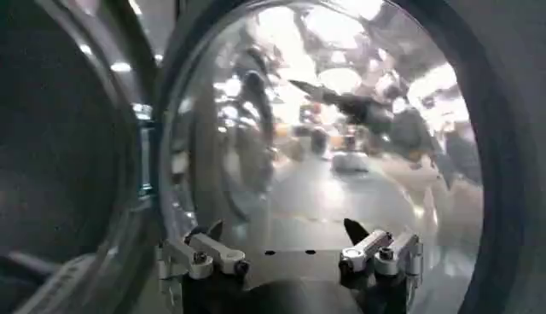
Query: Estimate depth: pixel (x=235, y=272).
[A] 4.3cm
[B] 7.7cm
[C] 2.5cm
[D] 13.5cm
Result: D
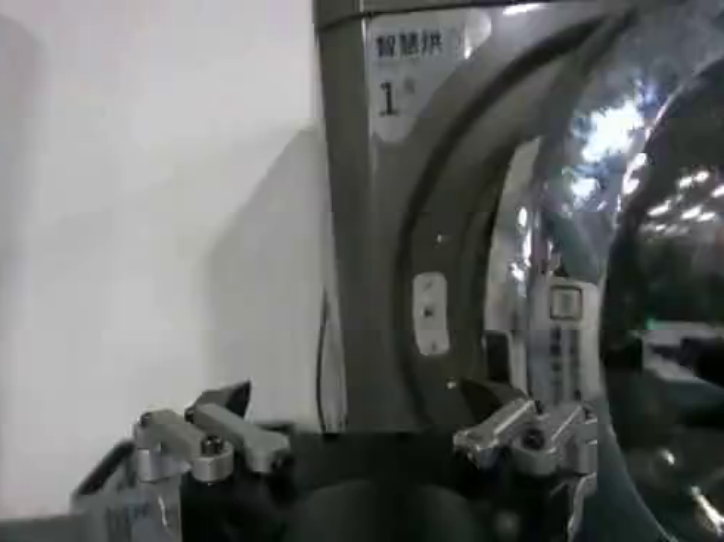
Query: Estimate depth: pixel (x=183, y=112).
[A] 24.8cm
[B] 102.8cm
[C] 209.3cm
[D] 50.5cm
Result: B
